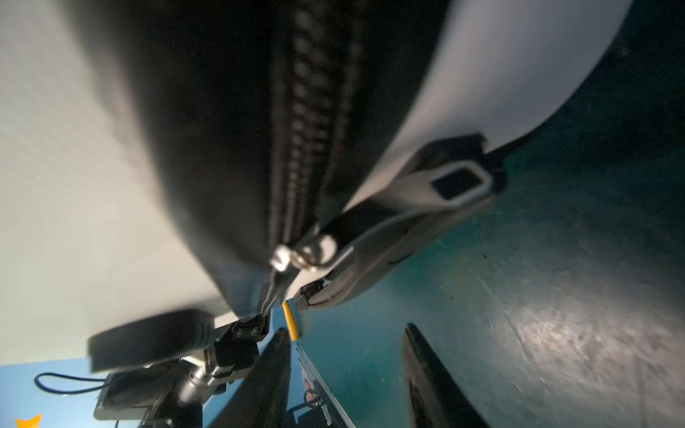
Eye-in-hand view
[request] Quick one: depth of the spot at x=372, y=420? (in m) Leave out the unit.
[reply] 0.336
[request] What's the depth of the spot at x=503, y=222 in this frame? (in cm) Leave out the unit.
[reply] 12.0
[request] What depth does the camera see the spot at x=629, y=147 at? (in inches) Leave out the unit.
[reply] 3.1
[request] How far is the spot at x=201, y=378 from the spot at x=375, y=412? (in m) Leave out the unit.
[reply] 0.214
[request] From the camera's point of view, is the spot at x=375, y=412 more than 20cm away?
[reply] Yes.
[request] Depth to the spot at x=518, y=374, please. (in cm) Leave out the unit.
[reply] 13.2
